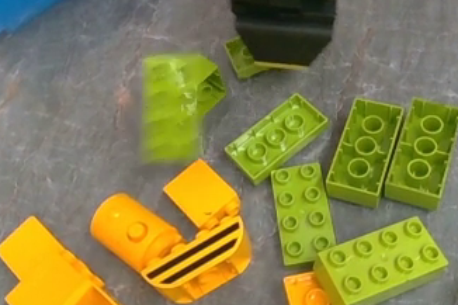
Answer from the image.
Q: Toward which side of the image, left or right, must the small green brick at pixel (392, 260) move to be horizontally centred?
A: left
Q: Would you say the small green brick at pixel (392, 260) is wider than 0.02 m? True or false?
A: true
